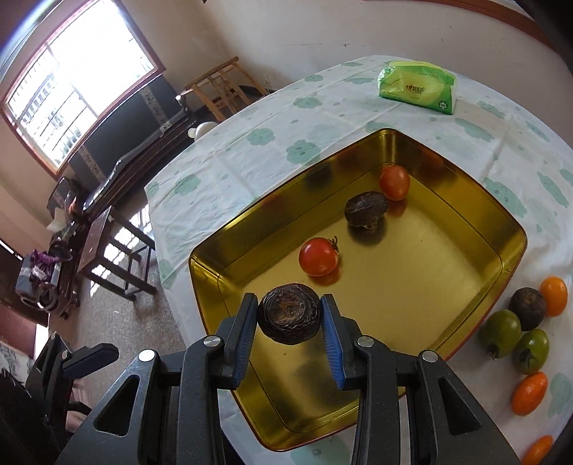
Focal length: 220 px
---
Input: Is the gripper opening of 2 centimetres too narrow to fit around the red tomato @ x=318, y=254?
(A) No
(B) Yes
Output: B
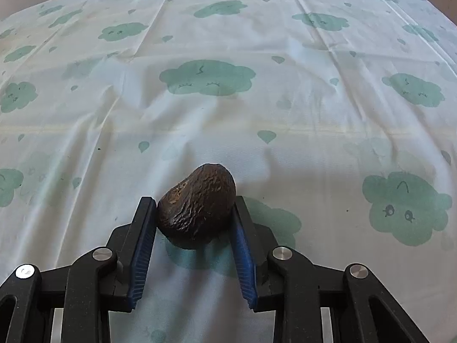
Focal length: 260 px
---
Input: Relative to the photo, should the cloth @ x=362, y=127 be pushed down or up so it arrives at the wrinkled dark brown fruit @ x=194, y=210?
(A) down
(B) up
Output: A
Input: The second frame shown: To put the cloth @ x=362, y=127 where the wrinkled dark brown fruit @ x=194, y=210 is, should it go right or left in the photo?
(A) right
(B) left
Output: B
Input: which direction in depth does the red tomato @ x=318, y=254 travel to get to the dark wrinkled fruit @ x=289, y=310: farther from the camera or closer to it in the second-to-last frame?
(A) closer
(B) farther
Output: A
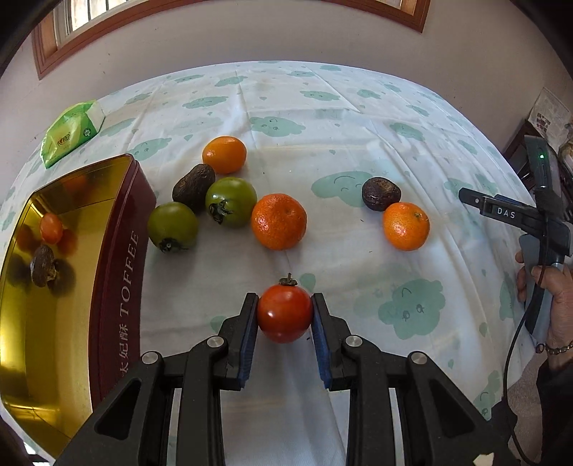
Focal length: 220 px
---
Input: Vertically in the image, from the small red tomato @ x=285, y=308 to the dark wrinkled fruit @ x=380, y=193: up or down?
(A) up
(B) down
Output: A
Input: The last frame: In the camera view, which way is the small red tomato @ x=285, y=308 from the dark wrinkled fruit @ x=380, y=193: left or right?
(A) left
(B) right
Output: A
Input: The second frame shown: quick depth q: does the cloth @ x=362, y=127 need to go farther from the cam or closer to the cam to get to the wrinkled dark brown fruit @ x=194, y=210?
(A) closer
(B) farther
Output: A
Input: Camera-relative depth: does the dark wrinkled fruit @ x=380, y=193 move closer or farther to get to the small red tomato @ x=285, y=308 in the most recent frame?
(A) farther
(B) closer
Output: B
